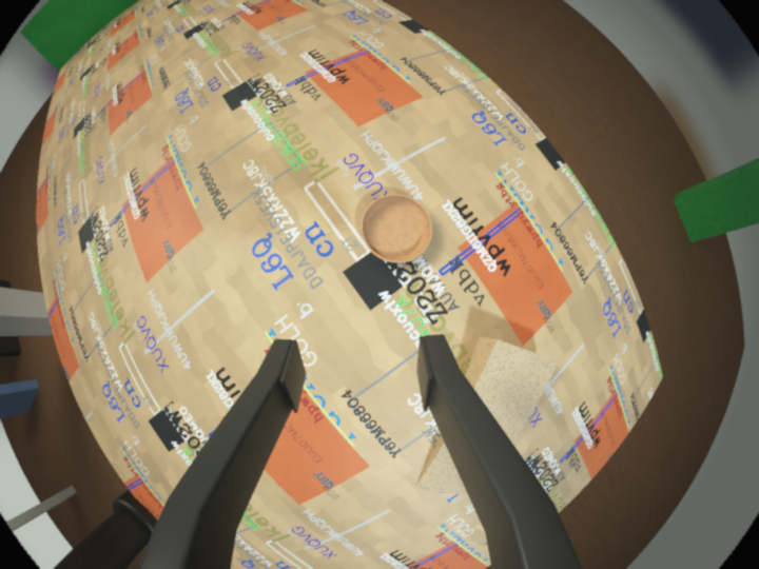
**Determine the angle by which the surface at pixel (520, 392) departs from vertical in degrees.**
78°

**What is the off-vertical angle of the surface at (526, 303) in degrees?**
90°

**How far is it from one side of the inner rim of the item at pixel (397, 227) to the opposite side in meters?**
0.060 metres

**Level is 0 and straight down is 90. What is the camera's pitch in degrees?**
82°

